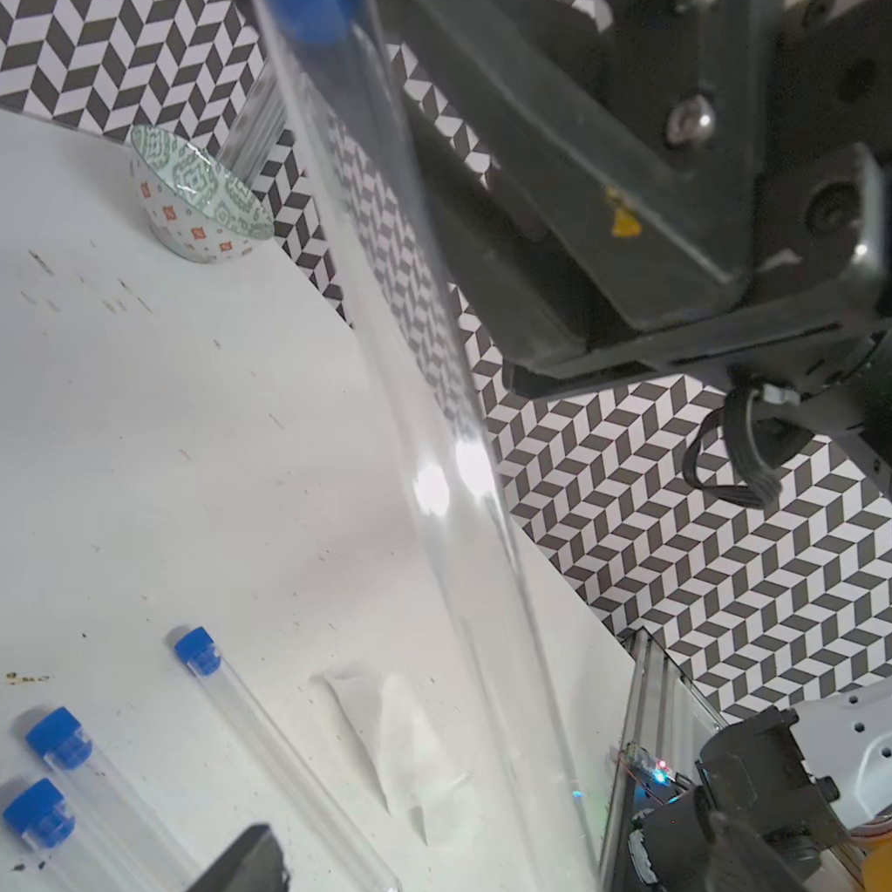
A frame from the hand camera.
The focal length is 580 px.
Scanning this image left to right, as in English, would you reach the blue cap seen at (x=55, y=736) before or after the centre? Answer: before
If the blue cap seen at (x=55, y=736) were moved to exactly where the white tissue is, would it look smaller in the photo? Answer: yes
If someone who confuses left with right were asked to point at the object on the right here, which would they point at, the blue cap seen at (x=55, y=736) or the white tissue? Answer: the blue cap
